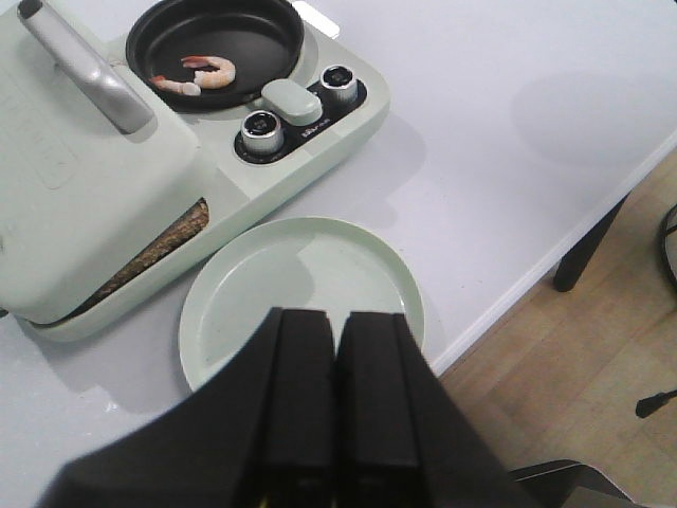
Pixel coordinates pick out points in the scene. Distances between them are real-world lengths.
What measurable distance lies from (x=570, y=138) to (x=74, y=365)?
0.48 metres

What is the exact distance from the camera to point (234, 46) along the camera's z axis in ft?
1.69

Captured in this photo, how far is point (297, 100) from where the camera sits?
15.89 inches

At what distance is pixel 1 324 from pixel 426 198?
370 millimetres

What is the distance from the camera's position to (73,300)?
1.108 ft

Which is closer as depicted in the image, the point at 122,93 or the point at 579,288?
the point at 122,93

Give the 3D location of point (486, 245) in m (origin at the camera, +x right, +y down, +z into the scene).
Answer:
(0.125, 0.012, 0.442)

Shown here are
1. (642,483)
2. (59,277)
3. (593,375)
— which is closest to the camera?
(59,277)

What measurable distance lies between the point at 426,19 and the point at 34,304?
50.3 cm

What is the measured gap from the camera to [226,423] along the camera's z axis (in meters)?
0.07

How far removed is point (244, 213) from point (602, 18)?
482 millimetres

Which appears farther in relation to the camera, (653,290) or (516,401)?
(653,290)

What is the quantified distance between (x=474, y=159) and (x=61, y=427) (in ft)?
1.33

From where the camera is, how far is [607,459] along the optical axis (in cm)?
108.1

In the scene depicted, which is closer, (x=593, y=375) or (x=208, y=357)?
(x=208, y=357)

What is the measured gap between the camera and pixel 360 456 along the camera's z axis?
0.07m

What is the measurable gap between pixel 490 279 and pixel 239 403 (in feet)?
1.23

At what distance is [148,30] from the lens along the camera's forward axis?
0.51 meters

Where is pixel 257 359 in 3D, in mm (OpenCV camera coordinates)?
(-14, 22, 88)

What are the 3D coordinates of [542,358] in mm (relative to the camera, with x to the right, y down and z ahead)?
(467, 294, 1203)

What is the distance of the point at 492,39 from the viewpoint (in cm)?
58.6

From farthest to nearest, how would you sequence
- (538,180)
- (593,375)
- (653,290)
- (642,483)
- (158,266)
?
1. (653,290)
2. (593,375)
3. (642,483)
4. (538,180)
5. (158,266)

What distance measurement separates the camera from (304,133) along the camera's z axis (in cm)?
43.6
